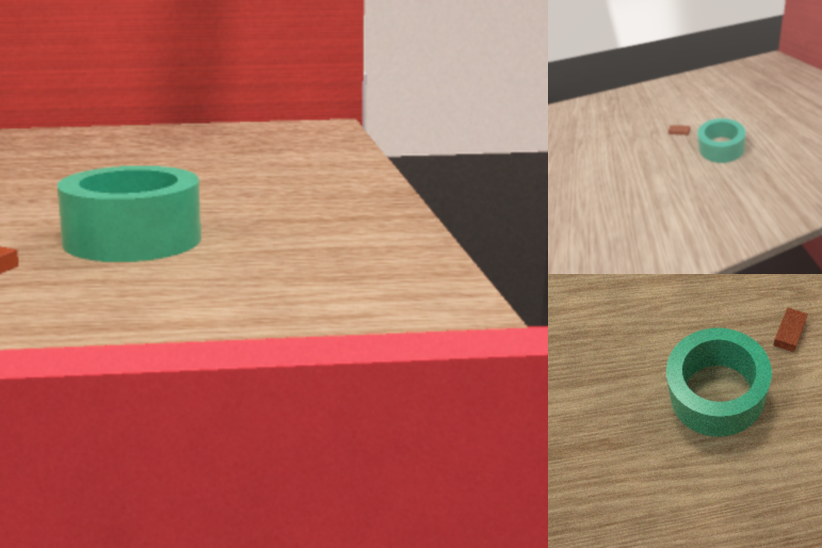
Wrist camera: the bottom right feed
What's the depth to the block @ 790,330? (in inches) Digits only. 17.8
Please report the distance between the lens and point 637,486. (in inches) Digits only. 15.1
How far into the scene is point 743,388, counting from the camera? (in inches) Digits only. 17.0
